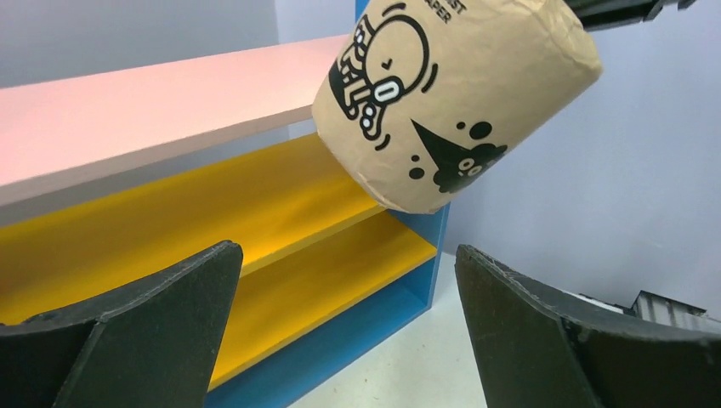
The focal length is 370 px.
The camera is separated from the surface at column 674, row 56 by 457 millimeters.
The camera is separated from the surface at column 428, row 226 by 541 millimeters.
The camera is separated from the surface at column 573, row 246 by 666 millimeters.
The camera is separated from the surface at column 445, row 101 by 152 millimeters.
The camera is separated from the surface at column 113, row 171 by 226 millimeters.
